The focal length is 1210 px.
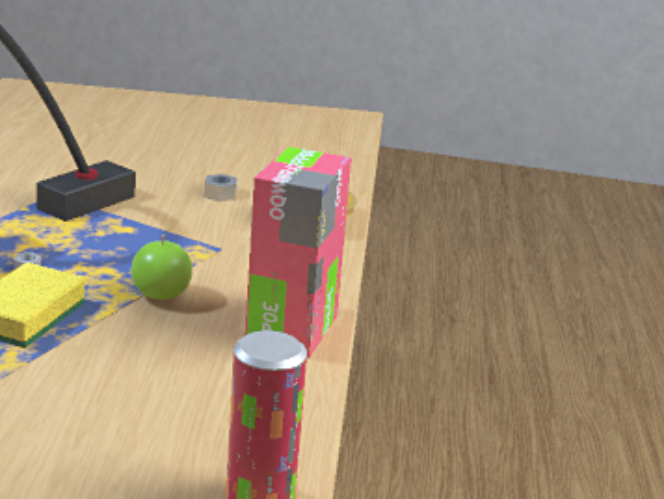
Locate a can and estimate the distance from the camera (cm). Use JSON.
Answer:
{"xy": [265, 423], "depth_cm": 87.7}

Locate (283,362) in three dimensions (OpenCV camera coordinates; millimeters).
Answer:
(-34, 79, 863)

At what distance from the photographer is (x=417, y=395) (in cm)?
278.8

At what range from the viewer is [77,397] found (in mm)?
1043

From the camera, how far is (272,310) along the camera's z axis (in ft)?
3.71

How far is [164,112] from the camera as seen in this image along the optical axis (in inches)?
69.76

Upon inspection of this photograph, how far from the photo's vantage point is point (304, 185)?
1.08 meters

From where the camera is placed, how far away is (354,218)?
1.46 metres

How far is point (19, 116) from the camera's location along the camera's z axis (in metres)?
1.71

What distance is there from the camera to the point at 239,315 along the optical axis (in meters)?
1.21
